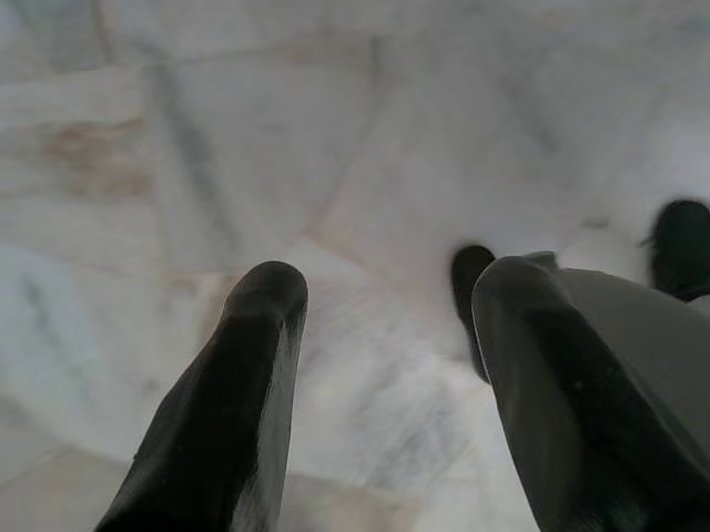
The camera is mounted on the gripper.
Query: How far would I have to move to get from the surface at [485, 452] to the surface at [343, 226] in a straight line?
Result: 39.1 cm
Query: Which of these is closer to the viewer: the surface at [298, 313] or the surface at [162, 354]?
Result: The surface at [298, 313]
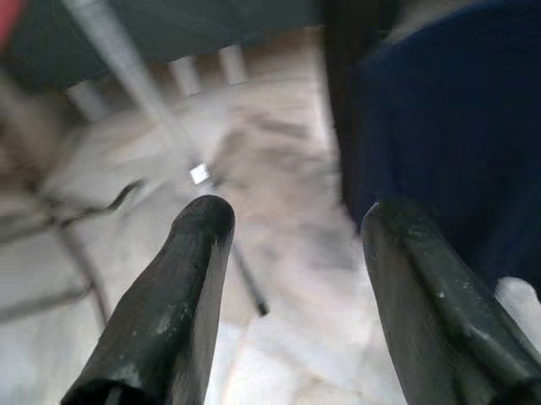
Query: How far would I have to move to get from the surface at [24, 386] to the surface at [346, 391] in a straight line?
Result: 75.1 cm
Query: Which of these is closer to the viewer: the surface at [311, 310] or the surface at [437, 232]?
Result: The surface at [437, 232]
